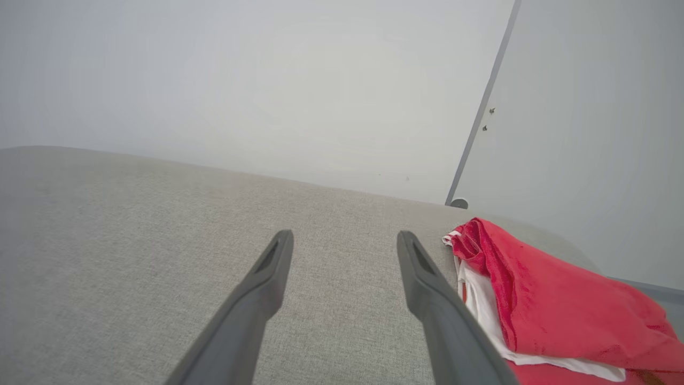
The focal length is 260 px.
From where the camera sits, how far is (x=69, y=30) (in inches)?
21.58

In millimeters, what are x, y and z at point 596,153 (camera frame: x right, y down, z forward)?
(559, -132, 559)

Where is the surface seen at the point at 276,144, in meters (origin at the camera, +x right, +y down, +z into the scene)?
(-0.156, -0.161, 0.618)

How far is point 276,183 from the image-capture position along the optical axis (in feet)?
1.389

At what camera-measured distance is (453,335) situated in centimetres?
6.8

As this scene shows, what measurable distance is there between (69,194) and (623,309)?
612 millimetres

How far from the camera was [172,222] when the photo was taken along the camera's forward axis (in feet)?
0.974

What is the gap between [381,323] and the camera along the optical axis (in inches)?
8.55

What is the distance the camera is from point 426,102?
1.715 feet

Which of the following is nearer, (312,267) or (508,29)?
(312,267)

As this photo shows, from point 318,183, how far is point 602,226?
28.52 inches

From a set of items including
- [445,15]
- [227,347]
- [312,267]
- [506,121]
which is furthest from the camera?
[506,121]

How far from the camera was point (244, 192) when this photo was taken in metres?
0.375

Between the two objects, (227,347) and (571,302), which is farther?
(571,302)

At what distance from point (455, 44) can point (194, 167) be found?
1.673ft

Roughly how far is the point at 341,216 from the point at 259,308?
273 millimetres

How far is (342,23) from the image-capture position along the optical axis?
0.474 meters

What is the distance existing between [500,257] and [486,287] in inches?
1.21

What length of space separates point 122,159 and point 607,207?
104.8 centimetres

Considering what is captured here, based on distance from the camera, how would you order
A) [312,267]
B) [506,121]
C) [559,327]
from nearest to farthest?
[559,327], [312,267], [506,121]

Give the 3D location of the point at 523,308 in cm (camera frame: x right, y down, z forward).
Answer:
(14.2, 7.5, 20.2)

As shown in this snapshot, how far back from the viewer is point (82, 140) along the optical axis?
69.7cm
